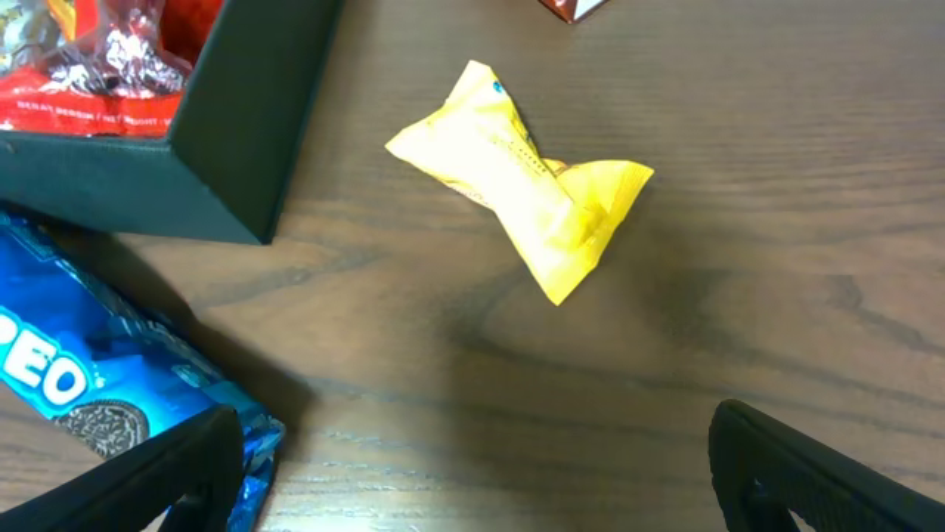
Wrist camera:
Query: Locate the yellow wrapper relative to the gripper fingertips. Express the answer as x, y, z in cm on the camera axes x right, y down, z forward.
Result: [3.5, -5.8, 9.1]
Query: Could you work out the 3D offset from the gripper's fingertips to the blue Oreo packet? Three numbers please, in cm, along the camera axes: x right, y down, z forward.
Result: [-12.8, 0.2, 7.1]
